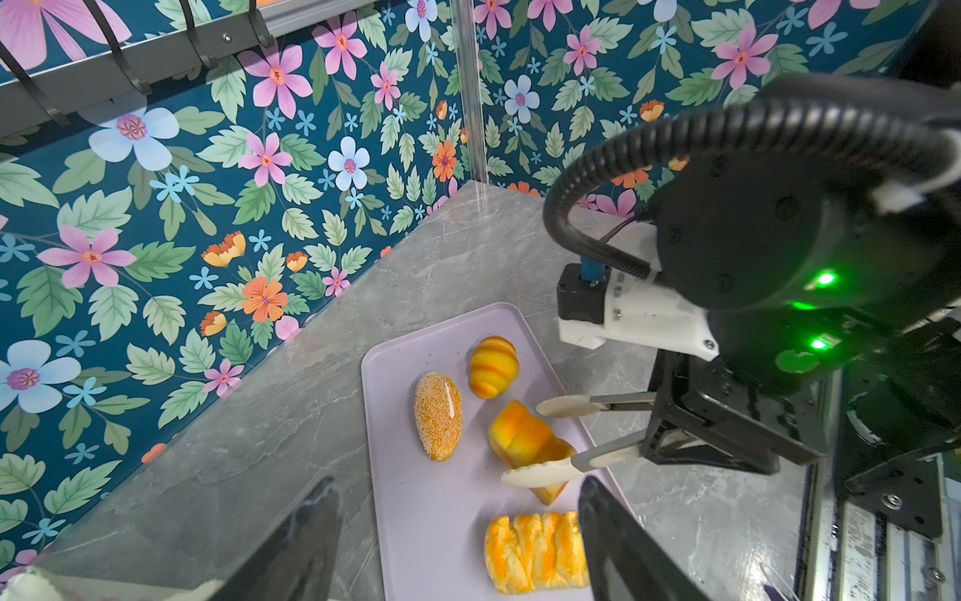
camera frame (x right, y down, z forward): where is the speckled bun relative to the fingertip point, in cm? (-2.7, 7.4, 32.1)
